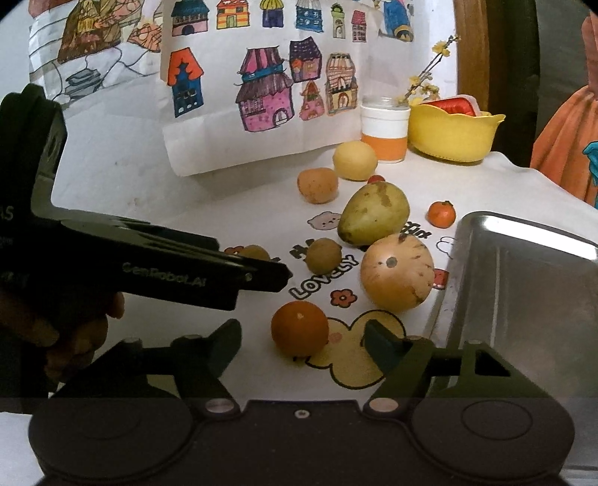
Discarding the one that sits higher in the picture, which of the jar or the green mango is kept?
=> the green mango
Suppose a life-size photo of the jar is scaled to the real-world size of the tangerine near column 441, row 214. Does it get reduced?
=> yes
Using the usual image convention with the origin at the top-left corner, which has a smaller row index: the small brown fruit near column 323, row 256 or the jar?
=> the jar
Would a camera move just long enough to touch the jar be too short to touch the tangerine near column 441, row 214?
=> no
If the orange near column 300, row 332 were turned to face toward the tangerine near column 441, row 214, which way would it face in the image, right or left?
=> right
